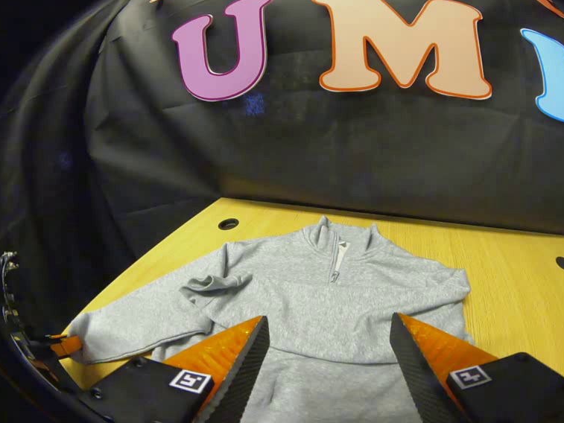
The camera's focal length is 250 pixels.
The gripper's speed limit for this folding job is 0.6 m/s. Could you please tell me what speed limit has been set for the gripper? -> The gripper's speed limit is 0.6 m/s.
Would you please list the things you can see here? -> I can see grey clothing, a yellow wooden table, a black backdrop, large colourful letters and gripper fingers with black-and-white markers.
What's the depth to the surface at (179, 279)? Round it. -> ~17 inches
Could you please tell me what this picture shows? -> A robot gripper is positioned over grey clothing laid out on a yellow wooden table, with a black backdrop behind it.
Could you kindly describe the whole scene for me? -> A grey top with a zipped collar lies on a yellow wood-grain table, with one sleeve stretched out to the left and more grey fabric below it. Behind the table hangs a black backdrop decorated with large colourful letters, including a purple U and an orange M. Black and orange gripper fingers with square markers reach in from the bottom of the view.
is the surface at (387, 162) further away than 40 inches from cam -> No
